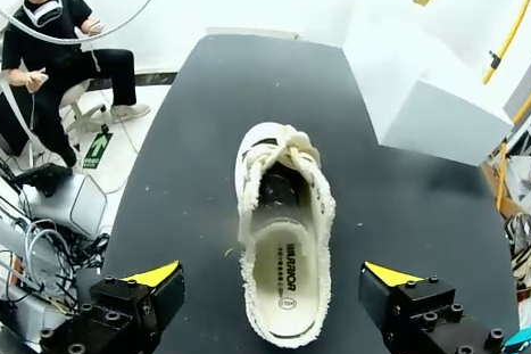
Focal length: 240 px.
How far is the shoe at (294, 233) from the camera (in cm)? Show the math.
True size ≈ 7.2 cm
Endpoints: (239, 238), (329, 231)
Size in the image = √((329 - 239)² + (238 - 231)²) = 90 px
Distance from the camera = focal length · true size / size in the image = 240 · 7.2 / 90 = 19.2 cm
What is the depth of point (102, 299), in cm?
6.4
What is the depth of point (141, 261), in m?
0.234
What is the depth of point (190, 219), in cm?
27.1
